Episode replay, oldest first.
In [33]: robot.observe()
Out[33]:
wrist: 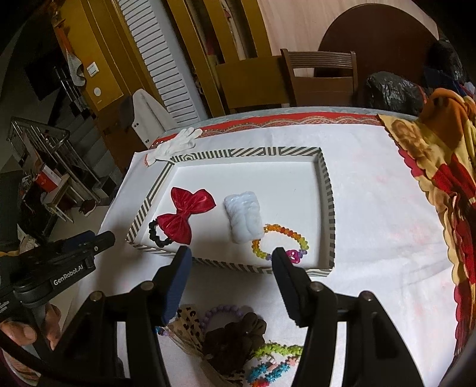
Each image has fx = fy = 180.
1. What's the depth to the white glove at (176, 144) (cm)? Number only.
50.5
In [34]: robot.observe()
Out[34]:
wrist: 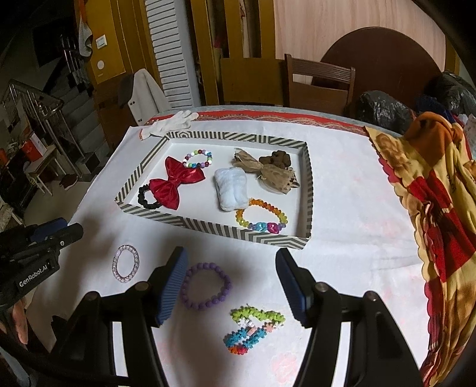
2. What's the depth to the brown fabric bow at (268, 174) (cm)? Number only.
30.2
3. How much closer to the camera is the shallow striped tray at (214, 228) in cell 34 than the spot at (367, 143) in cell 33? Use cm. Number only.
7.5
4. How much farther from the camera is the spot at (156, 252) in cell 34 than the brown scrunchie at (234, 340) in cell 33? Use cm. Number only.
9.4
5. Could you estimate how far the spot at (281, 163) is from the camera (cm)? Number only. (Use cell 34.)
32.2
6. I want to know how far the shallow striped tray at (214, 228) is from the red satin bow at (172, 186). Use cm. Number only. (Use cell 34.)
12.2
